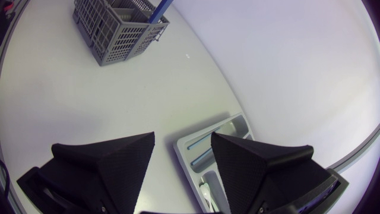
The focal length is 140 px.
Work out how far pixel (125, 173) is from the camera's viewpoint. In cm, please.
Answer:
The distance between the lens and pixel (125, 173) is 6.5 centimeters.
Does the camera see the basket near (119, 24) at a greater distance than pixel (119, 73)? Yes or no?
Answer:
no
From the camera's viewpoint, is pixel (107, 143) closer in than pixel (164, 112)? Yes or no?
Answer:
yes
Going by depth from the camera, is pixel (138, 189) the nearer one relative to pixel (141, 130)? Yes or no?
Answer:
yes
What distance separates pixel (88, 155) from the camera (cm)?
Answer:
Pixel (88, 155) appears at a camera distance of 4.4 centimeters.
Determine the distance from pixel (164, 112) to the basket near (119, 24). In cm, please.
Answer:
The distance from pixel (164, 112) to the basket near (119, 24) is 21.0 centimeters.
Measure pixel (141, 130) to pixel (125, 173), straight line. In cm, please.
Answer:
The direct distance between pixel (141, 130) and pixel (125, 173) works out to 18.6 centimeters.
